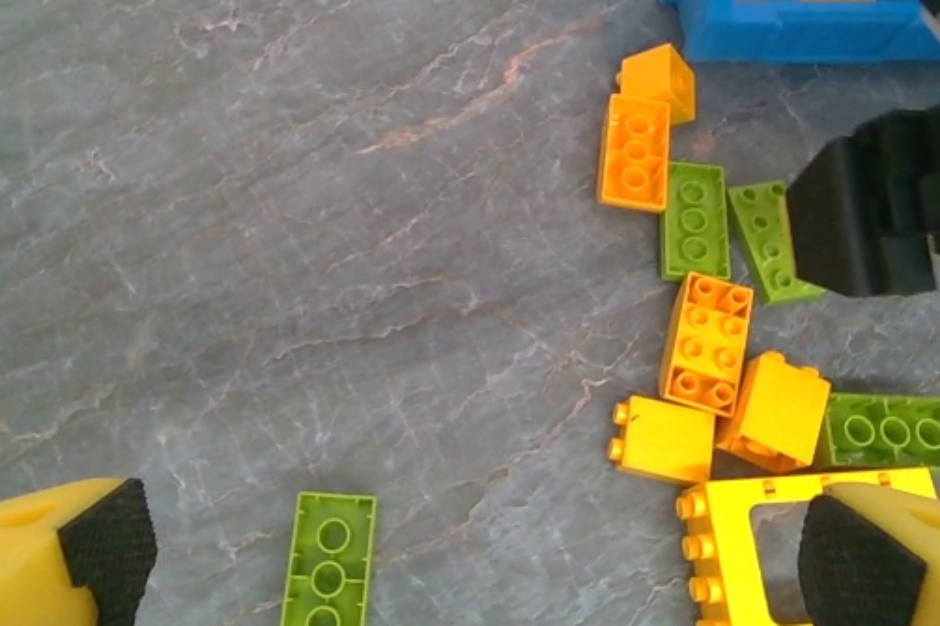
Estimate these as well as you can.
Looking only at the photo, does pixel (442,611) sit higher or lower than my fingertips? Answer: lower
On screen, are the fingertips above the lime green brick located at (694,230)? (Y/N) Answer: N
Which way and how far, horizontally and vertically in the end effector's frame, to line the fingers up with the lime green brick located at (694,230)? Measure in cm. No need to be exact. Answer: right 11 cm / down 8 cm
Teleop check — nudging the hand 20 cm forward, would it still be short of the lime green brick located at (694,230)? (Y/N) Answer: Y
